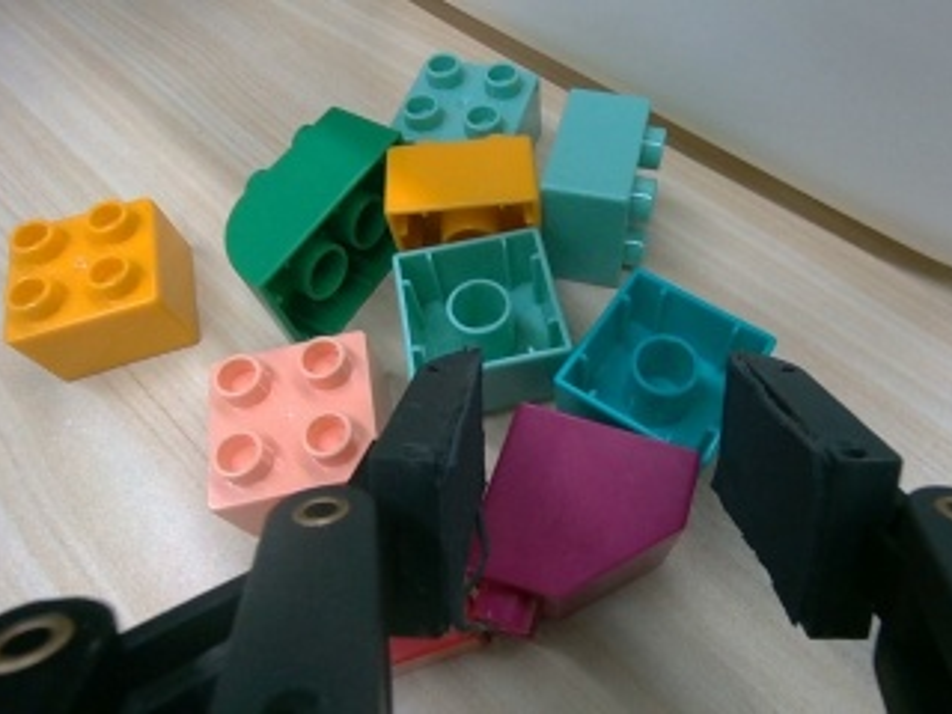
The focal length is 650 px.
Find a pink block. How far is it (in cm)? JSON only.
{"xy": [293, 423], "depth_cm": 12.2}
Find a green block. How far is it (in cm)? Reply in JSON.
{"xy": [313, 224], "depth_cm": 13.0}
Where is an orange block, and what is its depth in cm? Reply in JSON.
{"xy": [96, 284], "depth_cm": 13.7}
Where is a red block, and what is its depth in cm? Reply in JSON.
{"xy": [492, 614], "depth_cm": 9.1}
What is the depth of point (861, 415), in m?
0.141
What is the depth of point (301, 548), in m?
0.062
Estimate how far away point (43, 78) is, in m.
0.201
